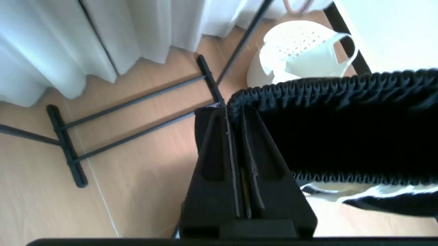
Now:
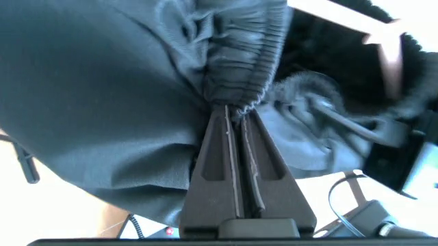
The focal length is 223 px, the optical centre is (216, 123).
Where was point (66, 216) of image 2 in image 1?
[114, 221]
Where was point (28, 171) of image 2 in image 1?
[77, 175]
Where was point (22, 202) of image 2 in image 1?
[73, 206]
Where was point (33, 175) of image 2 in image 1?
[81, 179]
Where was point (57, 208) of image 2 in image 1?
[105, 213]
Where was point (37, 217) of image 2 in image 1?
[87, 221]
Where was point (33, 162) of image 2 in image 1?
[80, 166]
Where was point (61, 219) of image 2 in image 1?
[109, 224]
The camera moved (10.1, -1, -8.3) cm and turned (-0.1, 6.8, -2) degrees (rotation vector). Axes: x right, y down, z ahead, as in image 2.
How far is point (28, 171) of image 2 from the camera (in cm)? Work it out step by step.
Same point in image 1: (77, 175)
Lens distortion: small
Corrected for the turn = (77, 175) rotated by (0.1, -6.8, 2) degrees = (35, 173)
Disparity in x = 35 - 28 = 7 px, too small to triangulate
Depth ~ 98.4 cm
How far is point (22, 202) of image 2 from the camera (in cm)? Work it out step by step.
Same point in image 1: (73, 206)
Lens distortion: small
Corrected for the turn = (73, 206) rotated by (0.1, -6.8, 2) degrees = (29, 207)
Disparity in x = 29 - 22 = 7 px, too small to triangulate
Depth ~ 96.4 cm
